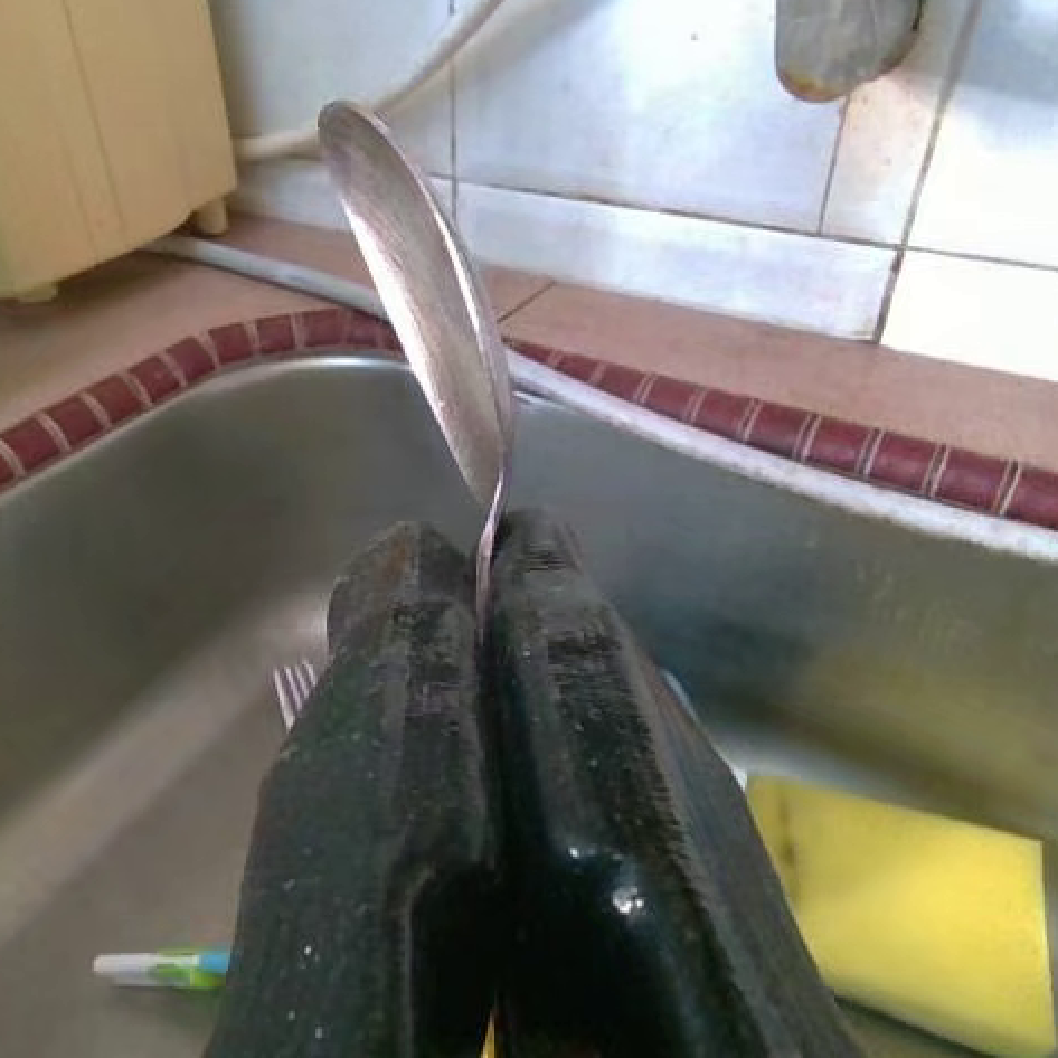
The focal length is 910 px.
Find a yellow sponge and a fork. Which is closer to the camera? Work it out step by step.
Yellow sponge: pixel (920, 911), depth ≈ 28.7 cm
Fork: pixel (294, 678), depth ≈ 40.9 cm
Comparison: 28.7 < 40.9
Closer to the camera: yellow sponge
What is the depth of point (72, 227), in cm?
37.2
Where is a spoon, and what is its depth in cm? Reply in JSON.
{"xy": [408, 229], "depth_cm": 10.8}
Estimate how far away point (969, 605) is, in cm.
26.5
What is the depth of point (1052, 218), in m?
0.284
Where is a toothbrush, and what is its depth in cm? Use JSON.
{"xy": [189, 969], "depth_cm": 29.9}
